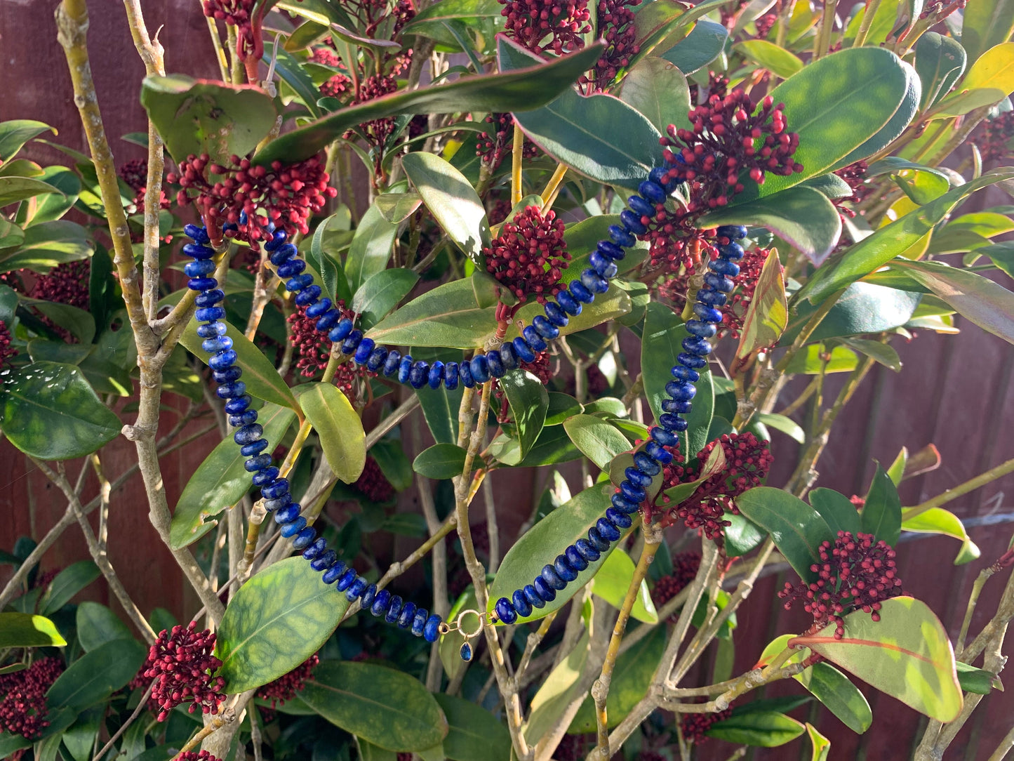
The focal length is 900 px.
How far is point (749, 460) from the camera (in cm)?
32.4
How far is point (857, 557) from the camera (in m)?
0.32
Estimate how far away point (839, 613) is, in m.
0.32
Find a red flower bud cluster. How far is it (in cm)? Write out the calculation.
Position in the image: (255, 194)
Edges: (168, 177), (334, 196)
Apparent size = √((334 − 168)² + (196 − 177)²) = 167 px
Actual size ≈ 4.5 cm
Distance = focal length × actual size ÷ apparent size = 900 × 4.5 ÷ 167 = 24.3 cm
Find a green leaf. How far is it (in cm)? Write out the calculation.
Position in the image: (439, 102)
Edges: (253, 157), (601, 54)
Apparent size = √((601 − 253)² + (157 − 54)²) = 363 px
Actual size ≈ 8.4 cm
Distance = focal length × actual size ÷ apparent size = 900 × 8.4 ÷ 363 = 20.8 cm
